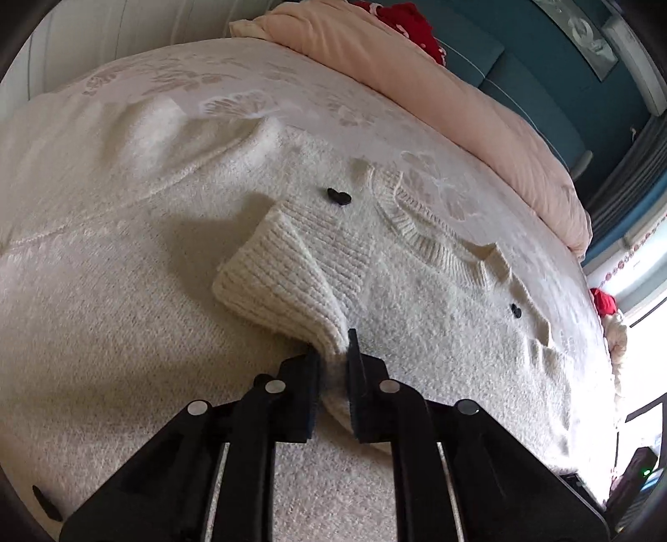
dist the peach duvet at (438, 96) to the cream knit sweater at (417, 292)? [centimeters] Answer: The actual distance between the peach duvet at (438, 96) and the cream knit sweater at (417, 292) is close to 60.9 cm.
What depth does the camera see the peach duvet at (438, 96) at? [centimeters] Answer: In this image, the depth of the peach duvet at (438, 96) is roughly 50.2 cm.
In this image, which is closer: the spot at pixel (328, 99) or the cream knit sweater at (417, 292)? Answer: Of the spot at pixel (328, 99) and the cream knit sweater at (417, 292), the one in front from the camera's view is the cream knit sweater at (417, 292).
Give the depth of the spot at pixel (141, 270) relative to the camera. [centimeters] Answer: The estimated depth of the spot at pixel (141, 270) from the camera is 9.6 cm.
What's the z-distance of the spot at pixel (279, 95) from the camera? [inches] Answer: Measured from the camera, the spot at pixel (279, 95) is 10.1 in away.
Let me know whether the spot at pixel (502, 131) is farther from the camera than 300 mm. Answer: yes
